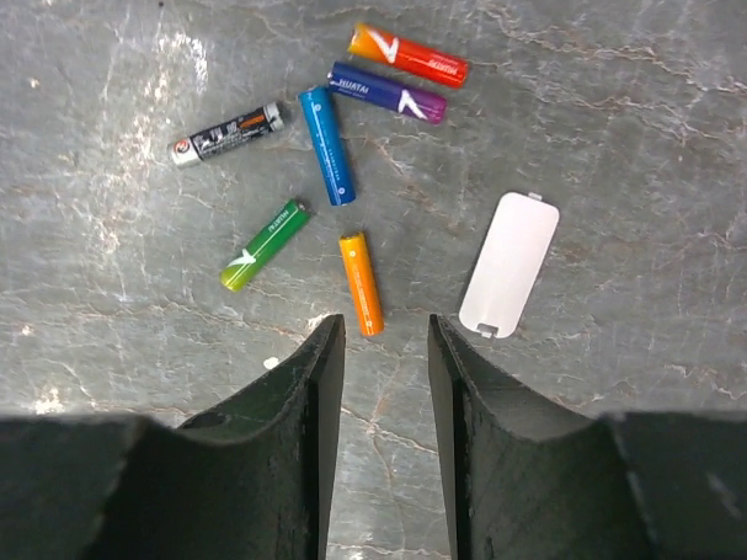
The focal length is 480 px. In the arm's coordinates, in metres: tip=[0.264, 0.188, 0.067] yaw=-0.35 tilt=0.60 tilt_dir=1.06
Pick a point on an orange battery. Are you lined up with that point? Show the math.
Orange battery: at (351, 245)
Spot straight below the gripper: (372, 277)
Gap right in the image ≈ -0.008 m
Gap up in the image ≈ 0.014 m
Image right, in the arm's axes = (cos(yaw), sin(yaw)) = (cos(-0.35), sin(-0.35)) = (0.939, -0.343)
Image up, in the arm's axes = (-sin(yaw), cos(yaw)) = (0.343, 0.939)
Move = gap right × image right + gap up × image up = -0.008 × (0.939, -0.343) + 0.014 × (0.343, 0.939) = (-0.003, 0.016) m
Target = tip + move = (0.264, 0.188) + (-0.003, 0.016) = (0.261, 0.204) m
Distance to move = √((-0.003)² + 0.016²) = 0.016 m
Lined up (within 0.02 m)? 0.016 < 0.02, so yes
